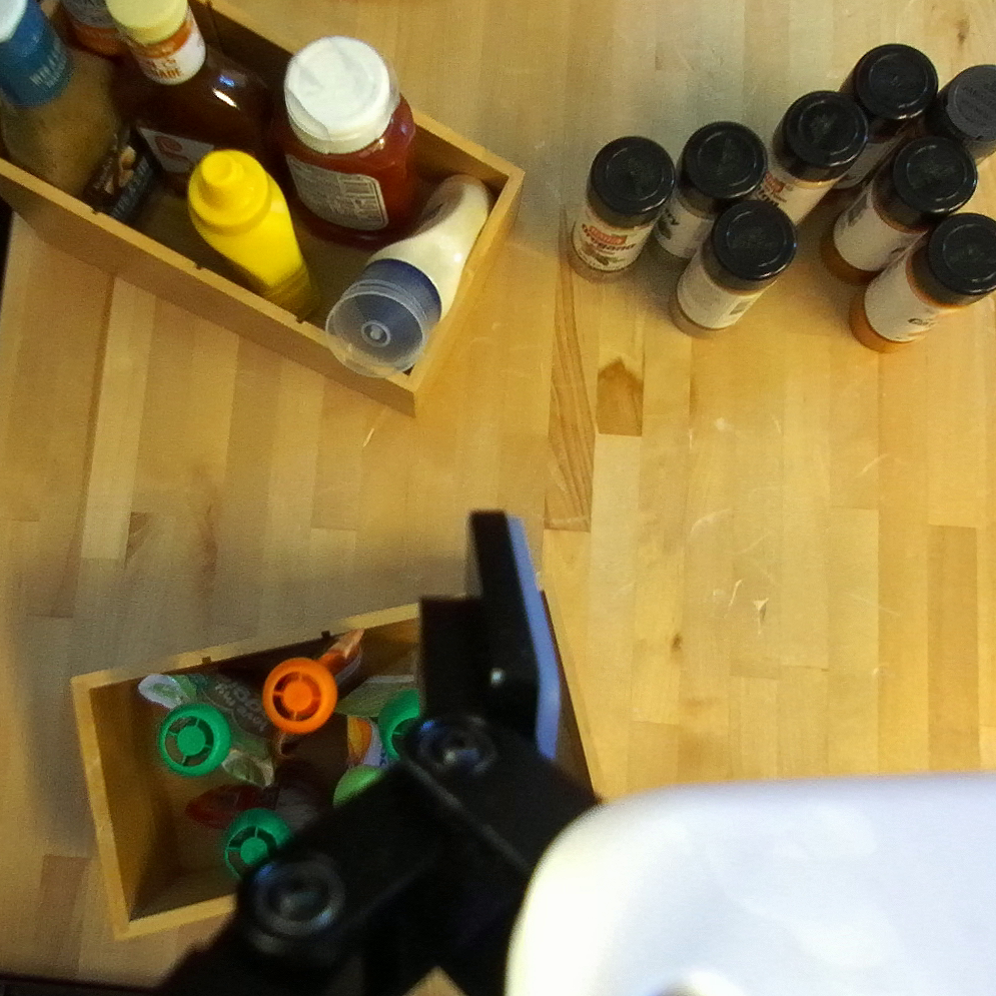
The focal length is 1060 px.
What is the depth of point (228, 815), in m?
0.49
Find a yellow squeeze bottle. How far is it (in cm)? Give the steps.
Pixel: (235, 198)
Edge pixels: (228, 258), (287, 207)
Apparent size = √((287 − 228)² + (258 − 207)²) = 78 px
Real size ≈ 4.0 cm
Depth = focal length × real size ÷ apparent size = 1060 × 4.0 ÷ 78 = 54.4 cm
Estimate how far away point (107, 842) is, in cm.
50.9
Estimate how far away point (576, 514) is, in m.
0.63
